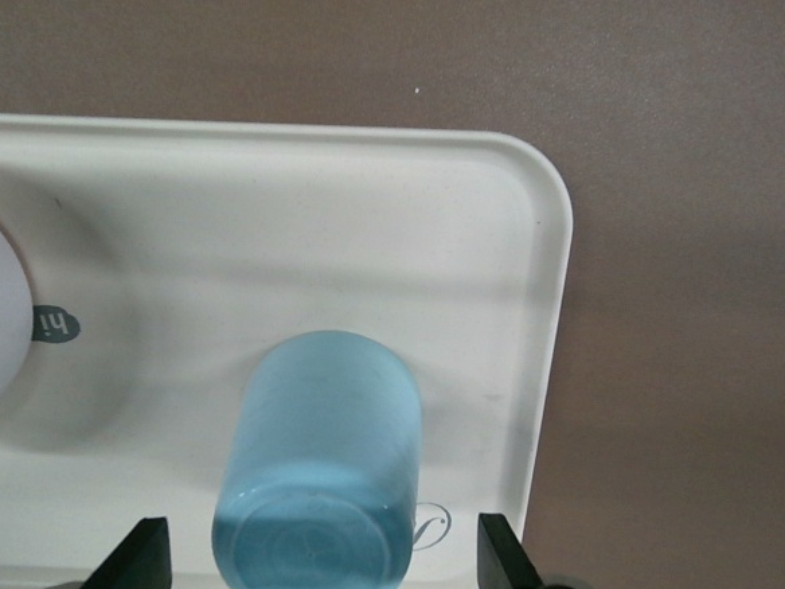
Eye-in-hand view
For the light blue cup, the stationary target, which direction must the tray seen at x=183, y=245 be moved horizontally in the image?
right
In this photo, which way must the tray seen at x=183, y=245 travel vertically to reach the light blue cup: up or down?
down
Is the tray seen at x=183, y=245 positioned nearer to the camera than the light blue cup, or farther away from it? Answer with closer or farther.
farther
